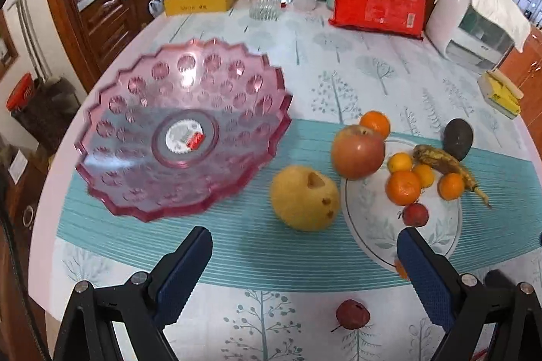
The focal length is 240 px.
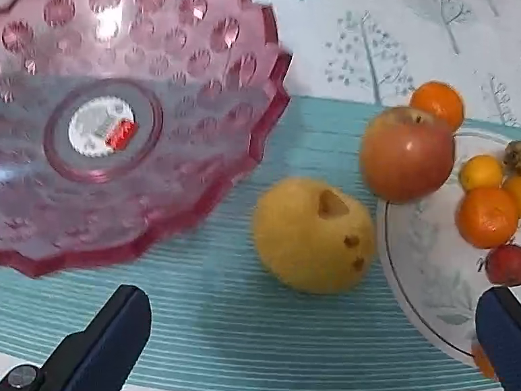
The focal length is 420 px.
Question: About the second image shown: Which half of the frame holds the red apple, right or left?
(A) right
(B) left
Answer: (A)

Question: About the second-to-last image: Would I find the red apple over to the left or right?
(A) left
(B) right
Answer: (B)

